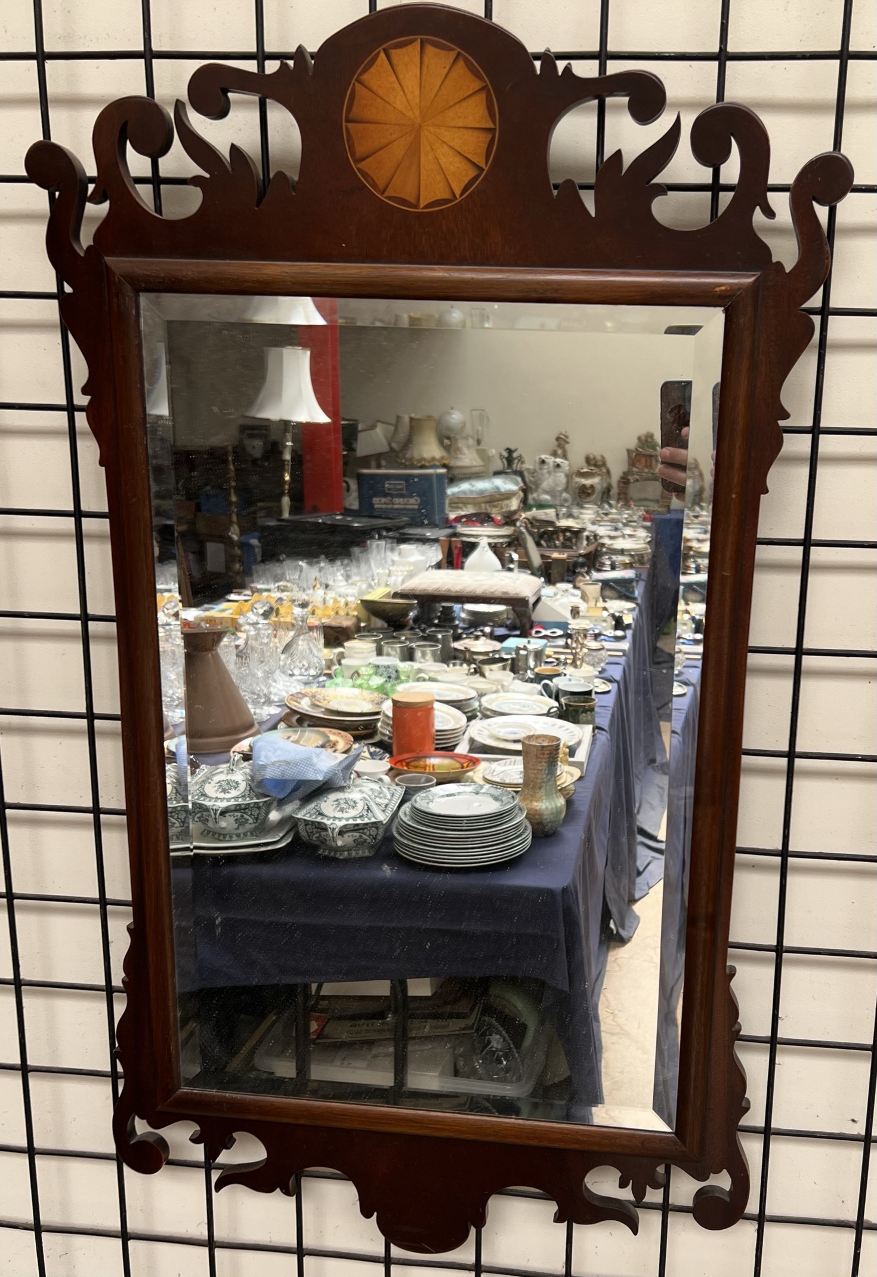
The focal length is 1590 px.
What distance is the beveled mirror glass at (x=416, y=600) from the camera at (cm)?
The beveled mirror glass at (x=416, y=600) sits about 111.9 centimetres away.

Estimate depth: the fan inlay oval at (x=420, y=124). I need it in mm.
About 1040 millimetres from the camera.

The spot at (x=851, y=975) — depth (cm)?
116.7 centimetres from the camera.

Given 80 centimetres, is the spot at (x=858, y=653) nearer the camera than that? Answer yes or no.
no

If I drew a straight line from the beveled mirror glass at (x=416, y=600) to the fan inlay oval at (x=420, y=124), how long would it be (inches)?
Somewhere around 12.6 inches.

